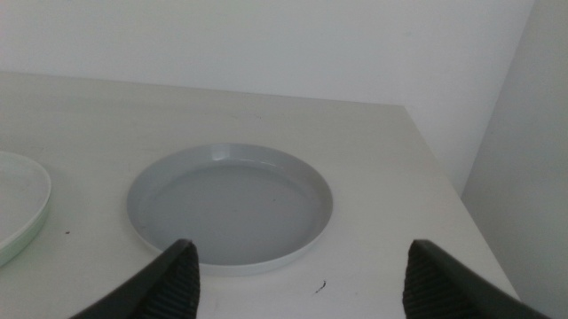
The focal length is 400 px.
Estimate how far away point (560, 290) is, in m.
0.492
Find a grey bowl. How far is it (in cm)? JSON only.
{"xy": [233, 196], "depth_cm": 40.6}
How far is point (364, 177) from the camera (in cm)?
46.1
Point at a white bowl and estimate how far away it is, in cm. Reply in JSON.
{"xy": [24, 177], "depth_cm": 39.9}
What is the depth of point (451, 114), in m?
0.667
